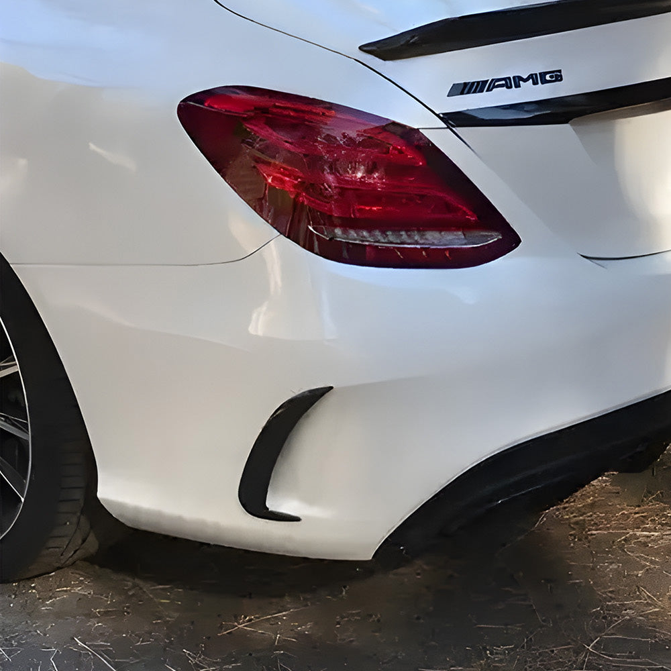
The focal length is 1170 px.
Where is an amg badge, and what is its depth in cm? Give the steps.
Position in the image: (506, 82)
Edges: (447, 94), (563, 75)
Span in the image = √((563 − 447)² + (94 − 75)²) = 118 px
Physical span ≈ 15.4 cm
Distance = focal length × physical span / span in the image = 1170 × 15.4 / 118 = 152.7 cm
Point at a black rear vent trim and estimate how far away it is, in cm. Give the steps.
Position in the image: (271, 455)
Edges: (248, 512), (308, 389)
Span in the image = √((308 − 248)² + (512 − 389)²) = 137 px
Physical span ≈ 19.4 cm
Distance = focal length × physical span / span in the image = 1170 × 19.4 / 137 = 165.7 cm
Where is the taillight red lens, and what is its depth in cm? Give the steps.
Position in the image: (346, 180)
Edges: (177, 108), (510, 250)
Span in the image = √((510 − 177)² + (250 − 108)²) = 362 px
Physical span ≈ 48.2 cm
Distance = focal length × physical span / span in the image = 1170 × 48.2 / 362 = 155.8 cm
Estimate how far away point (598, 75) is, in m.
1.570
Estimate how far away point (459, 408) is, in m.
1.587
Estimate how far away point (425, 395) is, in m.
1.576
